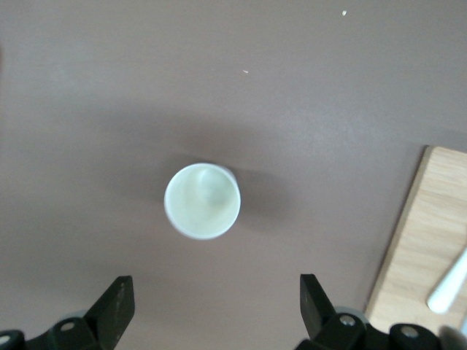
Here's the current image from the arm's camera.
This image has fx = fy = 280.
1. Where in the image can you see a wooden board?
(427, 256)
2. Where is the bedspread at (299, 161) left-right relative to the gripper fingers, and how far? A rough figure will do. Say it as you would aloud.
No bedspread in this image
